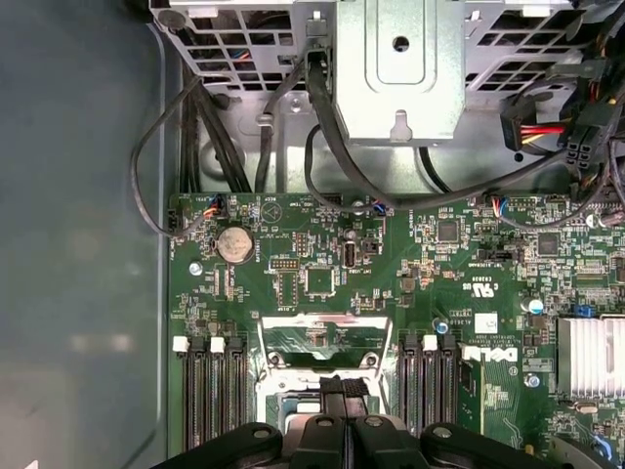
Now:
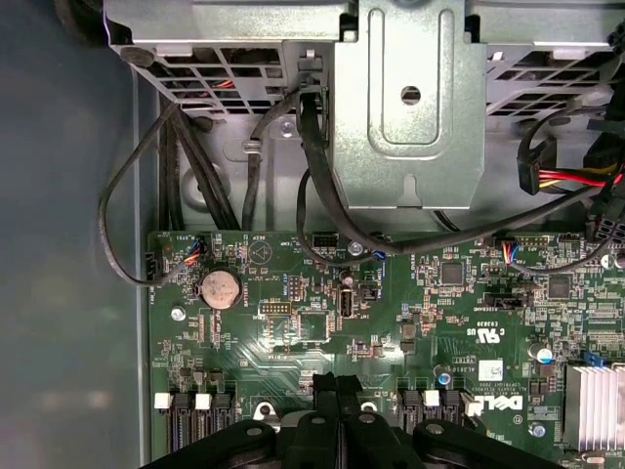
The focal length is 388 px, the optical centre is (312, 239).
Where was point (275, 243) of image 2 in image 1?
[285, 204]
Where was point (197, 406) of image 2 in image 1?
[212, 349]
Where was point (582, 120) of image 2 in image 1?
[564, 94]
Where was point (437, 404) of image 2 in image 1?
[435, 348]
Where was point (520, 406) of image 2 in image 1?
[515, 358]
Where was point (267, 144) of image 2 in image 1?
[278, 119]
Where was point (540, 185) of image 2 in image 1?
[522, 141]
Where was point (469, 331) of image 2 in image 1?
[464, 286]
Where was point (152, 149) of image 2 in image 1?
[175, 124]
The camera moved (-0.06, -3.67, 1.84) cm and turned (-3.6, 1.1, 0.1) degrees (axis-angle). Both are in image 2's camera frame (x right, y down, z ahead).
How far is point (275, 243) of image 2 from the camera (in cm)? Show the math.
In image 1: (285, 204)
Lens distortion: small
With the camera's turn undone = (285, 204) rotated by (3.6, -1.1, -0.1) degrees = (277, 179)
Shift in y = 179 - 243 = -64 px
Pixels from centre = 179 - 239 = -60 px
Depth = (focal length × move down - pixels from centre × move ahead) / shift = (388 × (-3.67) - (-60) × 1.84) / (-64) = (-1423.96 - (-110.4)) / (-64) = -1313.56 / (-64) = 20.5 cm
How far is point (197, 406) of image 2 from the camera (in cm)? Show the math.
In image 1: (212, 349)
Lens distortion: small
With the camera's turn undone = (212, 349) rotated by (3.6, -1.1, -0.1) degrees = (206, 324)
Shift in y = 324 - 406 = -82 px
Pixels from centre = 324 - 239 = 85 px
Depth = (focal length × move down - pixels from centre × move ahead) / shift = (388 × (-3.67) - 85 × 1.84) / (-82) = (-1423.96 - 156.4) / (-82) = -1580.36 / (-82) = 19.3 cm
